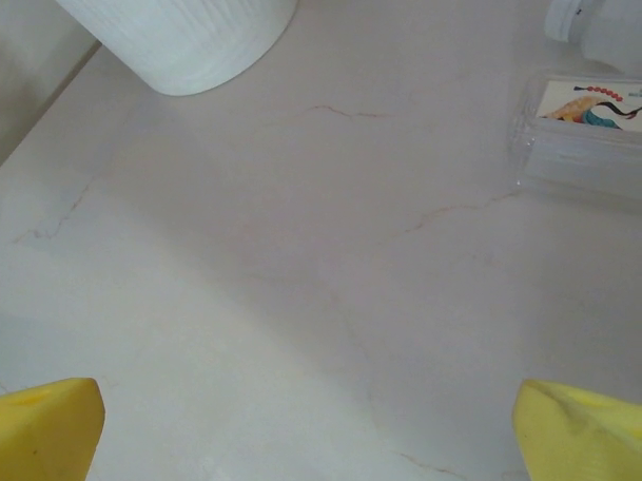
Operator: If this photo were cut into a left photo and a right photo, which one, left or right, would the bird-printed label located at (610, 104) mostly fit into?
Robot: Right.
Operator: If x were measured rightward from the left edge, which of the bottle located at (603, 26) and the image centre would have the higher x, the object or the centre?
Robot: The object.
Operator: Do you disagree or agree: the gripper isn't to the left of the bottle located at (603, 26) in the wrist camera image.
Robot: Disagree.
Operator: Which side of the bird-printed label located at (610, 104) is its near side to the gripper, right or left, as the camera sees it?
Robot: Left.
